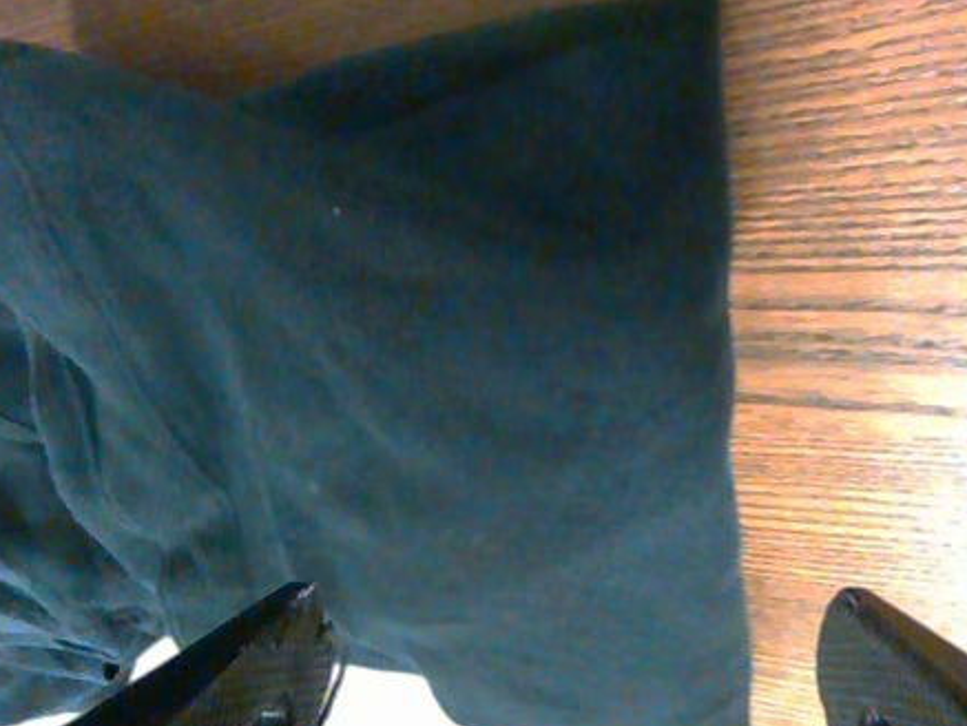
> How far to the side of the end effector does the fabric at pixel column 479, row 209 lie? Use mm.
left: 19 mm
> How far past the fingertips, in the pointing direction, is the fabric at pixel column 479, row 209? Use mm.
73 mm
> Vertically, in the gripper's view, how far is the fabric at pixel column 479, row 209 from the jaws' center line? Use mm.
up: 38 mm
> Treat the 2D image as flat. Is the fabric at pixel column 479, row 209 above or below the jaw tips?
above
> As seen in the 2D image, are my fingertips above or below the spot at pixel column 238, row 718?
above
